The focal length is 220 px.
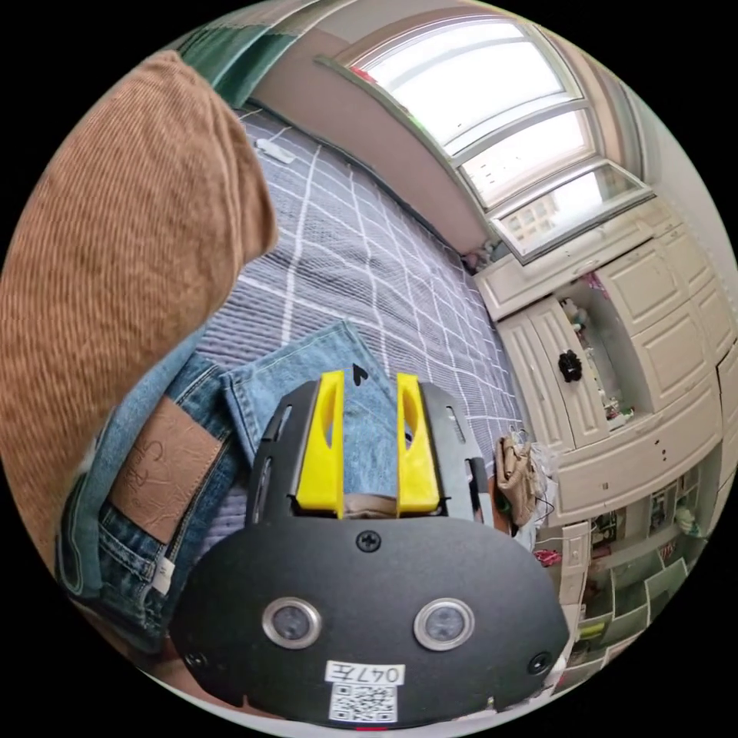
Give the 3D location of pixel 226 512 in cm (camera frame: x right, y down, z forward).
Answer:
(-27.9, 26.2, 30.6)

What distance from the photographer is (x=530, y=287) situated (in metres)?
2.63

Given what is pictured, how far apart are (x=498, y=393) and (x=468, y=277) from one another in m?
2.17

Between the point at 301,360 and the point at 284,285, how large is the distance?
26.5cm

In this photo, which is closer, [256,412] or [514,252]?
[256,412]

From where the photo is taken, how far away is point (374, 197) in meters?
1.77

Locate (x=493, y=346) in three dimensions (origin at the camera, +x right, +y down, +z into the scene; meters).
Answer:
(1.704, -0.404, 2.778)

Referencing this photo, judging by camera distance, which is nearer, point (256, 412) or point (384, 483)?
point (256, 412)

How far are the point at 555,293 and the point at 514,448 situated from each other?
264.4 centimetres

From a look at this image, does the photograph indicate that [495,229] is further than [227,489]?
Yes

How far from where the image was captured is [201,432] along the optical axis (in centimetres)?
28.3

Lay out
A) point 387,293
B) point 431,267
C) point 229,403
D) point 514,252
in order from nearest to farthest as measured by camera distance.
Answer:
point 229,403
point 387,293
point 431,267
point 514,252

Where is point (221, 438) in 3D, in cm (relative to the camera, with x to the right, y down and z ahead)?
(-26.3, 11.1, 31.4)

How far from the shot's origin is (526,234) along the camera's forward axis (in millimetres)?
2616

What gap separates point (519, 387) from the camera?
9.119ft

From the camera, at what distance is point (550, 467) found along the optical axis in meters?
2.12

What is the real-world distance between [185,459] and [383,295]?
1.04 metres

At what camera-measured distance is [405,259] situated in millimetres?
1548

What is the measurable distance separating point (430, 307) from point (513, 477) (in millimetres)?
1386

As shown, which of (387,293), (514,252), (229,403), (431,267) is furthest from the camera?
(514,252)

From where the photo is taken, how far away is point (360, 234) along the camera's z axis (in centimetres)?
115.8

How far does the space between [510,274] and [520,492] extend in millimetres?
3216

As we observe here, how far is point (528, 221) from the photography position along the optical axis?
2.56 meters
